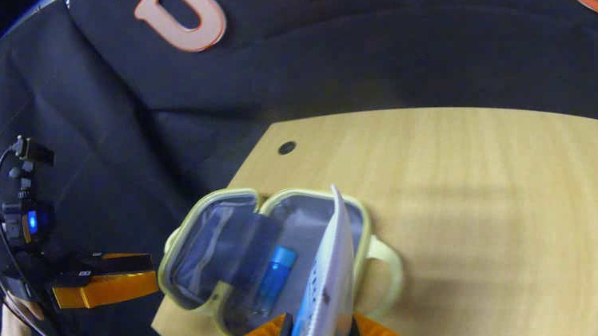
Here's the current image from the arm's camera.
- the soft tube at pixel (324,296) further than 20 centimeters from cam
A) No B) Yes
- A) No
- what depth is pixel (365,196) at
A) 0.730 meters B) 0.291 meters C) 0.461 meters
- C) 0.461 meters
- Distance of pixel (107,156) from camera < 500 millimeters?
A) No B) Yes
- A) No
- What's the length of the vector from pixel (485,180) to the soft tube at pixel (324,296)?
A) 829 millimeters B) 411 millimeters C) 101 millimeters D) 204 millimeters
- B) 411 millimeters
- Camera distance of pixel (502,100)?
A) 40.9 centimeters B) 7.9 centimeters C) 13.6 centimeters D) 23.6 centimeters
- A) 40.9 centimeters
